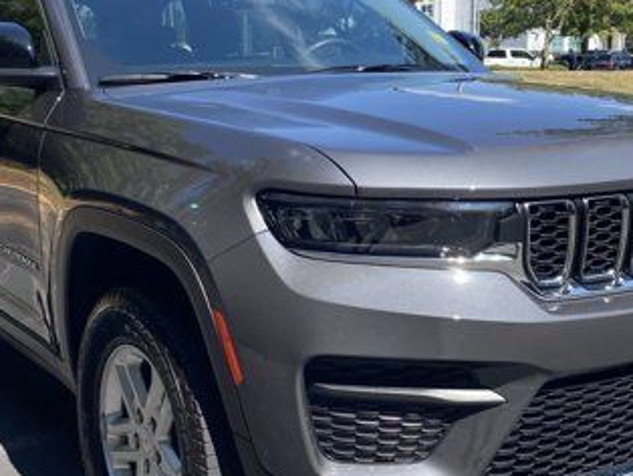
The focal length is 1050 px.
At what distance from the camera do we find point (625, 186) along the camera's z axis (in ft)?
8.17

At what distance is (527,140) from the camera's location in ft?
8.29

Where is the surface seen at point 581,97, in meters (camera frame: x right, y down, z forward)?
(0.85, -0.45, 3.33)

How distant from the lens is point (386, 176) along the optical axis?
7.60 feet

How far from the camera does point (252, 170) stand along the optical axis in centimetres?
245

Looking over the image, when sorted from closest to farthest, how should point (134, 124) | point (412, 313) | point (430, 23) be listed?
point (412, 313) < point (134, 124) < point (430, 23)

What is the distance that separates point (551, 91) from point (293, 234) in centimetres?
143

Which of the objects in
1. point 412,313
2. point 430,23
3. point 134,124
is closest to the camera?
point 412,313

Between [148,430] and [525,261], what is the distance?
3.94ft

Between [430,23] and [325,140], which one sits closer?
[325,140]

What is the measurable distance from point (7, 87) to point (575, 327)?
226 centimetres

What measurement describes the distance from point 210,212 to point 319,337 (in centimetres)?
45

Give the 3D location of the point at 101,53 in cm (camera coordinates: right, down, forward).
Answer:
(-71, -61, 347)

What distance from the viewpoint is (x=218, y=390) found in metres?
2.56

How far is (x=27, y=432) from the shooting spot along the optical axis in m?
4.36

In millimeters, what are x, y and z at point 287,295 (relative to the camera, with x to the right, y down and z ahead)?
(-64, 126, 2304)

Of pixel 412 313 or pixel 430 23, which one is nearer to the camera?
pixel 412 313

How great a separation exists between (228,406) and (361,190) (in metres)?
0.62

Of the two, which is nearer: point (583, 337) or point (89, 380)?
point (583, 337)

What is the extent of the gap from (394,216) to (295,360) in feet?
1.27

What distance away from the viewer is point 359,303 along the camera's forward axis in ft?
7.44

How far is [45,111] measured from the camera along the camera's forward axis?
3397 mm

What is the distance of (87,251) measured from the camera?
3.17 m
